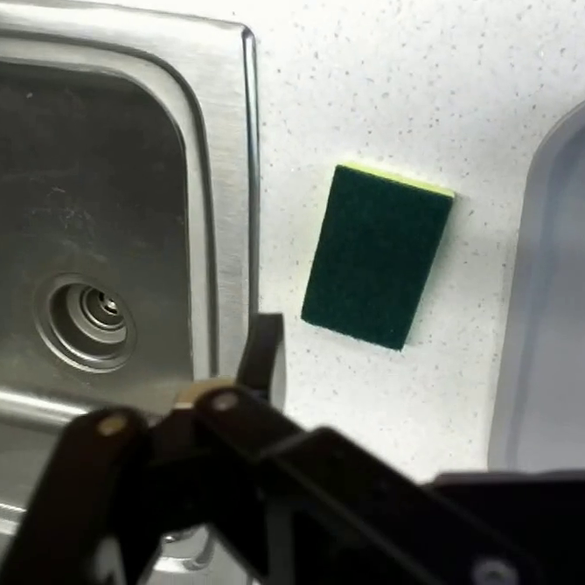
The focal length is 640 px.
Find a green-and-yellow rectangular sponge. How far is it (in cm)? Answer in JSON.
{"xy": [386, 210], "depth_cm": 37.1}
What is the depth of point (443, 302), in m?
0.406
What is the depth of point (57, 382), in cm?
69.1
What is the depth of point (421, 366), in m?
0.431
